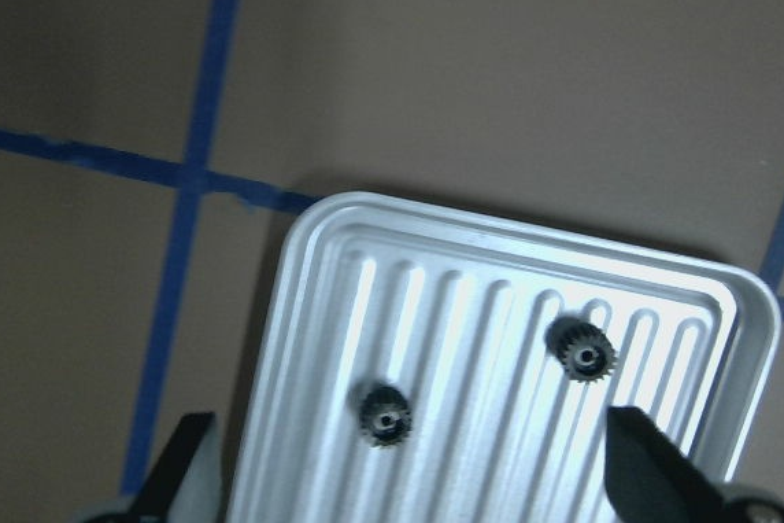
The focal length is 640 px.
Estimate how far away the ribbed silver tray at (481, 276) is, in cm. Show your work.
True size: about 20.1 cm
Edge pixels: (261, 350), (742, 447)
Apparent size = sqrt((742 - 261)^2 + (447 - 350)^2) = 491 px
Distance = focal length * true size / apparent size = 640 * 20.1 / 491 = 26.2 cm
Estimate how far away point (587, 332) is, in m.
0.25
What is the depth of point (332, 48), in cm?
24.0
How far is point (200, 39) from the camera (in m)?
0.24
